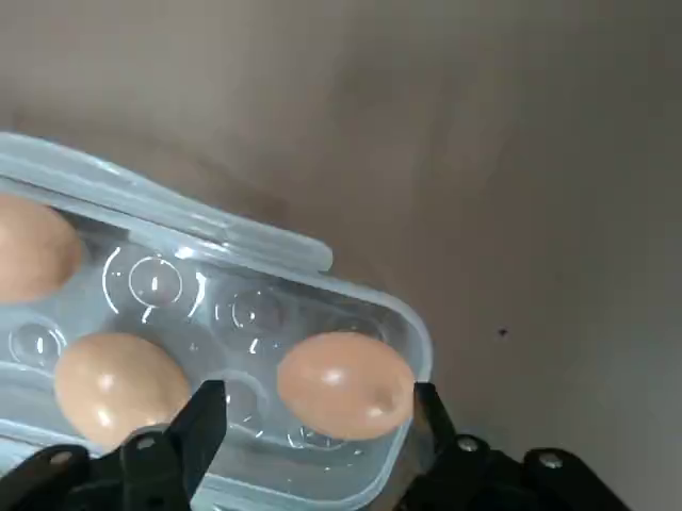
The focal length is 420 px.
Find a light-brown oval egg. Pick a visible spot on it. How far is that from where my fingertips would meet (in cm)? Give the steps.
Where the fingertips would meet: pixel (320, 395), depth ≈ 15.6 cm
Light-brown oval egg: pixel (38, 242), depth ≈ 15.3 cm
Forward = object depth − fingertip depth = 15.3 − 15.6 = -0.3 cm
Right of the fingertips ≈ -10.5 cm
Down from the fingertips ≈ -5.8 cm
Straight-line distance = √(forward² + right² + down²) = √((-0.3)² + (-10.5)² + (-5.8)²) = 12.0 cm
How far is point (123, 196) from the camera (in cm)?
16.2
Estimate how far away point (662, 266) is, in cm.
18.6
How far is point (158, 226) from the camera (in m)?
0.175
